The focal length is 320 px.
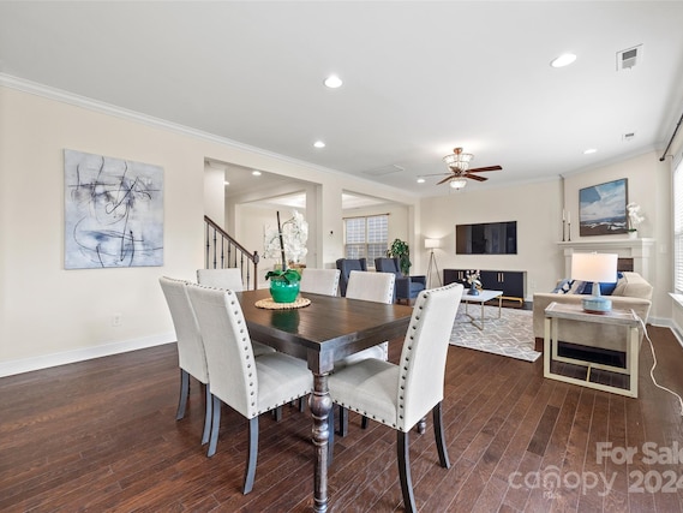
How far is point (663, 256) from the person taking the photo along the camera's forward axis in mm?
4802

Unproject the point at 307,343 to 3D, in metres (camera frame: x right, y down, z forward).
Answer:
(-0.15, 0.38, 1.37)

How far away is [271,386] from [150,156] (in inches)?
127

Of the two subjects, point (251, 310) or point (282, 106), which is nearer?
point (251, 310)

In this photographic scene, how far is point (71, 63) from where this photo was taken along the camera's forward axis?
8.27 feet

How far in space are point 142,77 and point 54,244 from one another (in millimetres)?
1780

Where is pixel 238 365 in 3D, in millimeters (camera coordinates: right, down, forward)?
(-482, 507, 1458)

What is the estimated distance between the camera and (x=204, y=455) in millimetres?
1742

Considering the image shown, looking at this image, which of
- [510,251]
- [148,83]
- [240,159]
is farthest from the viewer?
[510,251]

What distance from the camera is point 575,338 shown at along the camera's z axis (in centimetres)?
310

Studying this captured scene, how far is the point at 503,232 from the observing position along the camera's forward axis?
716cm

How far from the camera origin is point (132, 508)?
4.51 ft

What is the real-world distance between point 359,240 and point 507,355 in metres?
6.67

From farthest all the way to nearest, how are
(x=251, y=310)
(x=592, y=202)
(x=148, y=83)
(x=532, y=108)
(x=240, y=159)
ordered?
(x=592, y=202)
(x=240, y=159)
(x=532, y=108)
(x=148, y=83)
(x=251, y=310)

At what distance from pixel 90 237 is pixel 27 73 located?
1467mm

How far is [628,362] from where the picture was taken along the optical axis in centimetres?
270

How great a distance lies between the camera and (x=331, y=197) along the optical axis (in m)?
5.92

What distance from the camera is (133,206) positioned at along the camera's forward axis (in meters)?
3.41

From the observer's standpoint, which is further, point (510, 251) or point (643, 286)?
point (510, 251)

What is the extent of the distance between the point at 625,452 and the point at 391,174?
205 inches

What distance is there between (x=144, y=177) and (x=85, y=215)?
0.70 meters

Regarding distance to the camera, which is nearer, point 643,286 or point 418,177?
point 643,286

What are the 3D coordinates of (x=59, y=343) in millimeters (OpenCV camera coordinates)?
(-2741, 838, 3015)
